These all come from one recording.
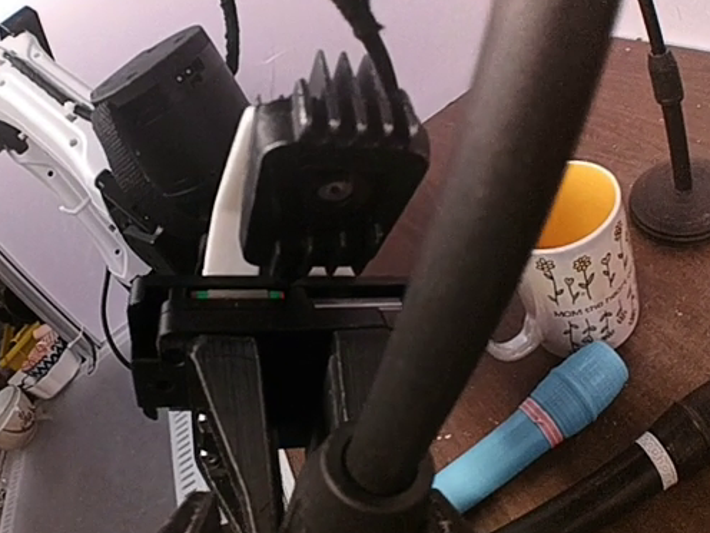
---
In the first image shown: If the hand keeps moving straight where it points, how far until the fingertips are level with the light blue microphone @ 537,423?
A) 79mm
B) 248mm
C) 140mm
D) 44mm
C

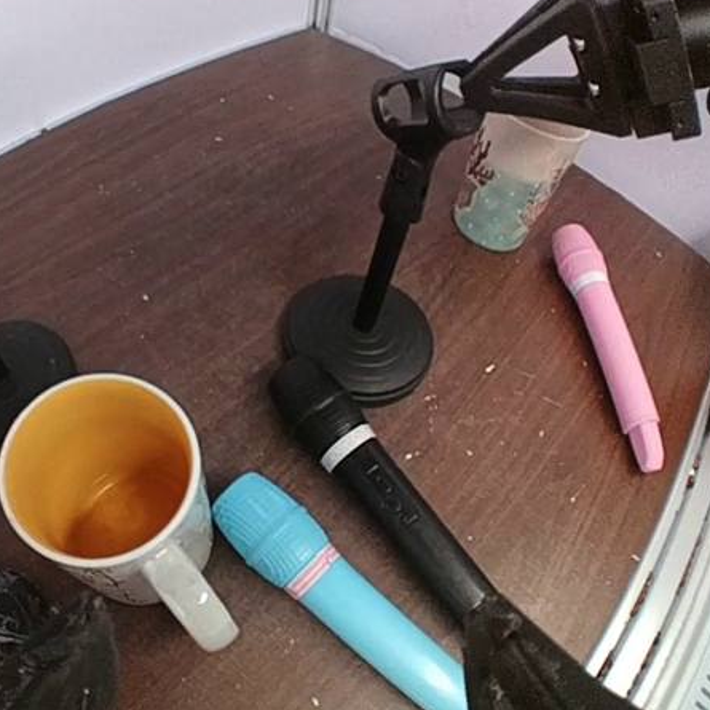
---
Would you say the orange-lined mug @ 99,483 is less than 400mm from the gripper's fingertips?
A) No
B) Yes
B

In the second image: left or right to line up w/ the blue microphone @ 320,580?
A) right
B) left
A

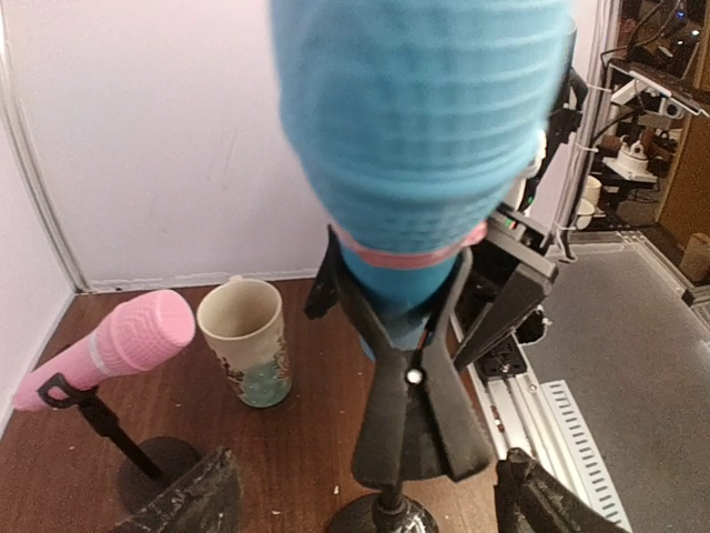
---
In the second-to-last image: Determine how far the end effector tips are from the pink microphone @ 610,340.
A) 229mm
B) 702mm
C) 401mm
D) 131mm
C

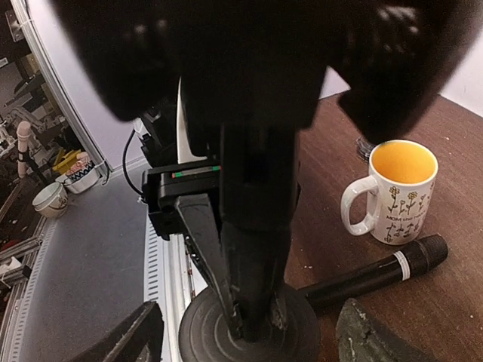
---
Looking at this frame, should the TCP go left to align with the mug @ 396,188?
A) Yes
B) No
B

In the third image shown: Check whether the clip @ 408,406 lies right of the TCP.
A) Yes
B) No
A

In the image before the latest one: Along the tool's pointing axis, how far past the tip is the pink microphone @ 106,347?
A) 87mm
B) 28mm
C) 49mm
A

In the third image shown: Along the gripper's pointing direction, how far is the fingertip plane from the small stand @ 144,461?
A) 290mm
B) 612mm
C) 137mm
C

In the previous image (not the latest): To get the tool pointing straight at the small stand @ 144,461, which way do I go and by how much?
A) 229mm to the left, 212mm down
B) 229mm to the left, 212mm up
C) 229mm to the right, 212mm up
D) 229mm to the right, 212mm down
A

